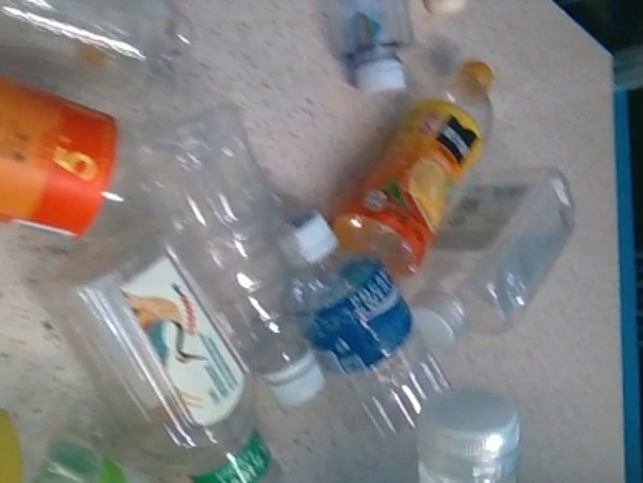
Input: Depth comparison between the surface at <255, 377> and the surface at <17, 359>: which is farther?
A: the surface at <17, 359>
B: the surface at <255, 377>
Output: B
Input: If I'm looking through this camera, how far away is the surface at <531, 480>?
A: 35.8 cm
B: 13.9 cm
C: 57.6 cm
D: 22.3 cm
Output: C
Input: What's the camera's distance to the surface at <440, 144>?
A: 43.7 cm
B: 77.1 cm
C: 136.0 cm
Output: A
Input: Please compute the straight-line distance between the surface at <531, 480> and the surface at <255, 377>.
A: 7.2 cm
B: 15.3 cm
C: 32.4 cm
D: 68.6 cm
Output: C
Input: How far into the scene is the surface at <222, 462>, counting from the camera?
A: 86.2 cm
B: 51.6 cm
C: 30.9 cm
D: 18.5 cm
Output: C
